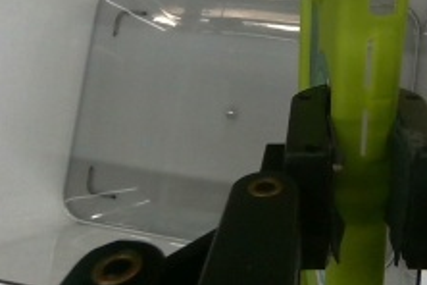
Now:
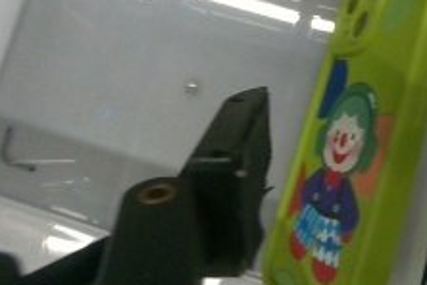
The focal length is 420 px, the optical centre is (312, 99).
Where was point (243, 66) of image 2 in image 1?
[269, 91]
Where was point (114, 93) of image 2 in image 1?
[169, 127]
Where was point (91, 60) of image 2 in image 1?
[147, 104]
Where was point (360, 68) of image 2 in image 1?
moved
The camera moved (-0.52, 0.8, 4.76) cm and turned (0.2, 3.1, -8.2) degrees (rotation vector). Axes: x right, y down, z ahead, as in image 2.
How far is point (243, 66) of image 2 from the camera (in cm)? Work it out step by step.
Same point in image 1: (269, 91)
Lens distortion: small
Corrected for the turn = (269, 91) rotated by (-0.2, -3.1, 8.2) degrees = (247, 85)
Parallax in y = 85 − 66 = 19 px
Pixels from centre = 85 − 99 = -14 px
Depth = (focal length × move down − pixels from centre × move ahead) / parallax = (420 × 0.8 − (-14) × 4.76) / 19 = (336 − (-66.64)) / 19 = 402.64 / 19 = 21.2 cm
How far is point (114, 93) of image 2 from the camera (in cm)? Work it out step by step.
Same point in image 1: (169, 127)
Lens distortion: small
Corrected for the turn = (169, 127) rotated by (-0.2, -3.1, 8.2) degrees = (140, 106)
Parallax in x = 140 − 114 = 26 px
Pixels from centre = 140 − 312 = -172 px
Depth = (focal length × move right − pixels from centre × move ahead) / parallax = (420 × (-0.52) − (-172) × 4.76) / 26 = (-218.4 − (-818.72)) / 26 = 600.32 / 26 = 23.1 cm
